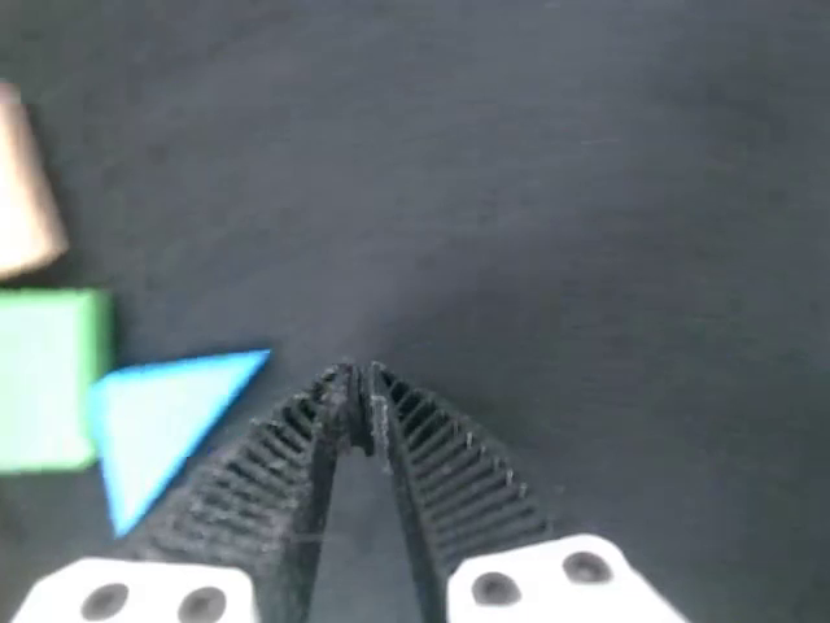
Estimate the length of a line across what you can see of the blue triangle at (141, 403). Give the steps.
Physical size ≈ 2.4 cm
Edges: (106, 375), (196, 446)
Apparent size = √((196 - 106)² + (446 - 375)²) = 115 px
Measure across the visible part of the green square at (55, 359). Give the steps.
Physical size ≈ 3.8 cm
Edges: (55, 291), (55, 469)
Apparent size = 469 - 291 = 178 px
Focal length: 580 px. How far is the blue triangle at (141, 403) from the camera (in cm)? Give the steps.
Depth = focal length × physical size / apparent size = 580 × 2.4 / 115 = 12.1 cm
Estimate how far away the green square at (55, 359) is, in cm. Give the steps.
Depth = focal length × physical size / apparent size = 580 × 3.8 / 178 = 12.4 cm
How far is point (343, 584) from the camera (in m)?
0.14
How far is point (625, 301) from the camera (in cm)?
13.6
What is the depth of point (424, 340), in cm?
13.5
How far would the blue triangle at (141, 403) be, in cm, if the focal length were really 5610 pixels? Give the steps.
Depth = focal length × physical size / apparent size = 5610 × 2.4 / 115 = 117.1 cm
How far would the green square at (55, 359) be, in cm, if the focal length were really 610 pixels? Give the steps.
Depth = focal length × physical size / apparent size = 610 × 3.8 / 178 = 13.0 cm
